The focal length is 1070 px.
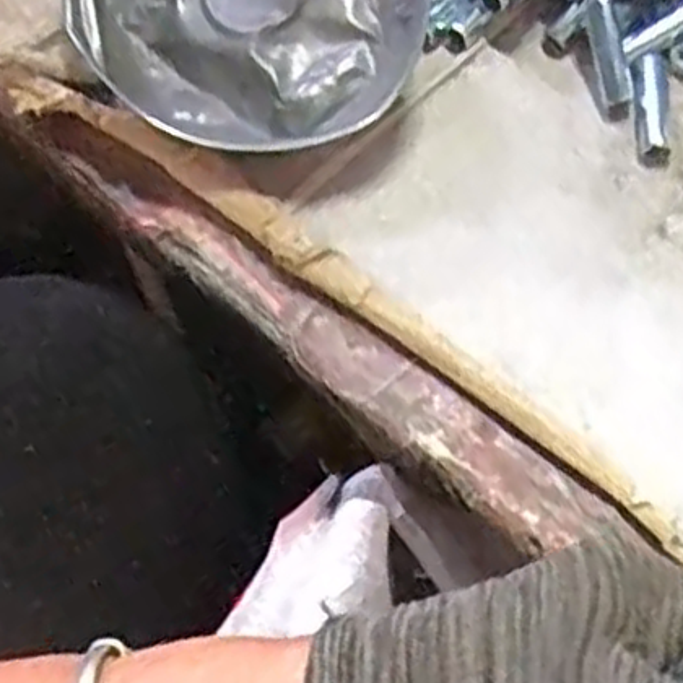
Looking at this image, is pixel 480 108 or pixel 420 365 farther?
pixel 480 108

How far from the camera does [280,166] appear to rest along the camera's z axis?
391 mm

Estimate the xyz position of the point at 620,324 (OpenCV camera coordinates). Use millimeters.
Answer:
(94, -6, 360)

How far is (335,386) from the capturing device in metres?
0.37

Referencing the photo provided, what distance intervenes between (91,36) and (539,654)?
0.27 metres

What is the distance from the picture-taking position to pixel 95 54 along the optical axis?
39.2 centimetres

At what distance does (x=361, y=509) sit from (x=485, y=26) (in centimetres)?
19.8

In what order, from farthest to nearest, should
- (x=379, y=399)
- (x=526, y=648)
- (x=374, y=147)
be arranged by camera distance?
(x=374, y=147)
(x=379, y=399)
(x=526, y=648)

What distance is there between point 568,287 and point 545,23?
4.90 inches

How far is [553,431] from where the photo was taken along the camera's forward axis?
350 millimetres

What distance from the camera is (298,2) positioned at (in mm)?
410

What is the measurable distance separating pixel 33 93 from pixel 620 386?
0.24 meters

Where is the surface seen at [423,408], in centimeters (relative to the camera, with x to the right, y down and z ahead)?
(2.8, 2.2, 36.1)

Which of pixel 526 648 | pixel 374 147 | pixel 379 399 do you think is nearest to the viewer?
pixel 526 648

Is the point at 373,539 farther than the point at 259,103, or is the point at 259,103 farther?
the point at 259,103

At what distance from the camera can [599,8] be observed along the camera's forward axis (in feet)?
1.33

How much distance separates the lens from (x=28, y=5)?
0.42 metres

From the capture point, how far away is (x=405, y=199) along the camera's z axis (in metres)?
0.39

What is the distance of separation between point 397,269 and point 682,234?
0.345 ft

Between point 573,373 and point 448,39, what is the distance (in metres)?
0.15

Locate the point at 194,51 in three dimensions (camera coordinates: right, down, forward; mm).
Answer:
(-58, -115, 417)

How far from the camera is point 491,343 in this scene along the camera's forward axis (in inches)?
14.19
